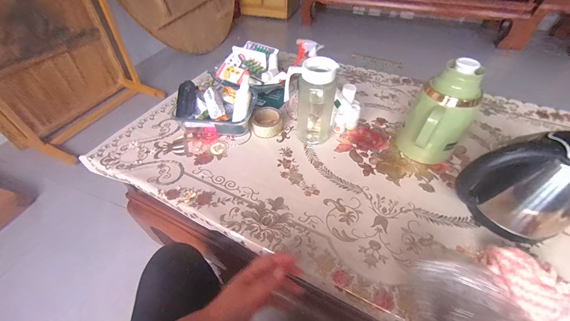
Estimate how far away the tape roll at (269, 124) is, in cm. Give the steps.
Opposite edges: (251, 122), (282, 122)
Real size ≈ 8.9 cm
Size in pixels = 282 - 251 = 31 px
Focal length ≈ 240 px
Distance from the camera = focal length · real size / size in pixels = 240 · 8.9 / 31 = 68.9 cm
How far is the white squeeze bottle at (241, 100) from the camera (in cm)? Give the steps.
Opposite edges: (247, 73), (238, 122)
Real size ≈ 12.7 cm
Size in pixels = √((247 - 238)² + (122 - 73)²) = 50 px
Distance from the camera = focal length · real size / size in pixels = 240 · 12.7 / 50 = 61.0 cm
